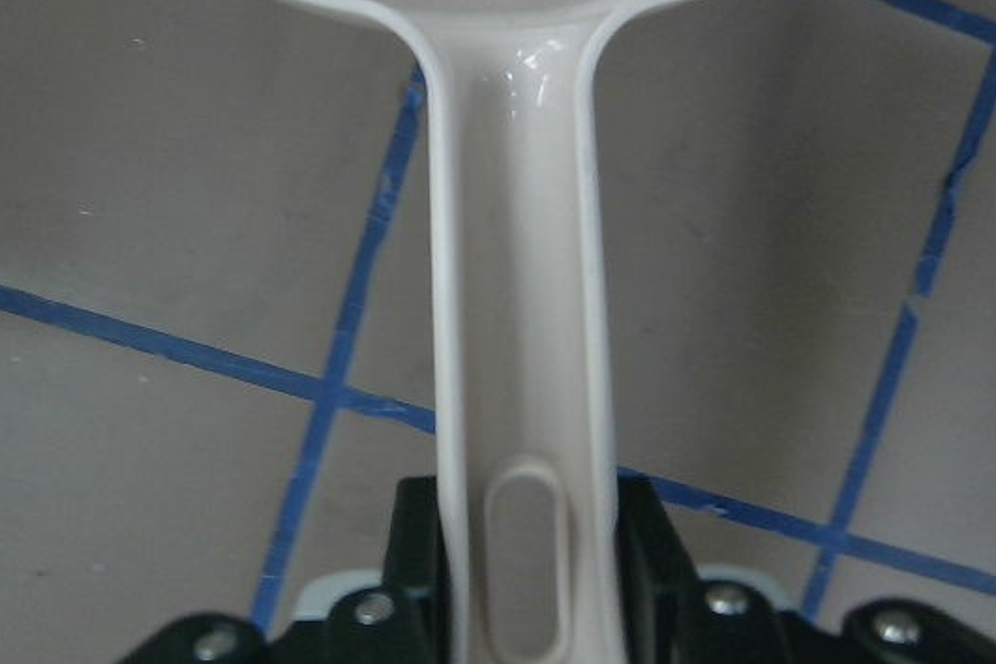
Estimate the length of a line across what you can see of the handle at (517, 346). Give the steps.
Real span ≈ 2.8 cm
Edge pixels: (436, 350), (605, 343)
Apparent span = √((605 - 436)² + (350 - 343)²) = 169 px
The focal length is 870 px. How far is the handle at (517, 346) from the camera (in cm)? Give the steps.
Distance from the camera = focal length × real span / apparent span = 870 × 2.8 / 169 = 14.4 cm
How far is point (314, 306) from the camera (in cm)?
35.1
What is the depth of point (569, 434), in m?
0.149
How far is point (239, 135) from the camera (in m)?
0.342
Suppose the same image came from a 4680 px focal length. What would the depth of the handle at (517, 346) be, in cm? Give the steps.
Distance from the camera = focal length × real span / apparent span = 4680 × 2.8 / 169 = 77.5 cm
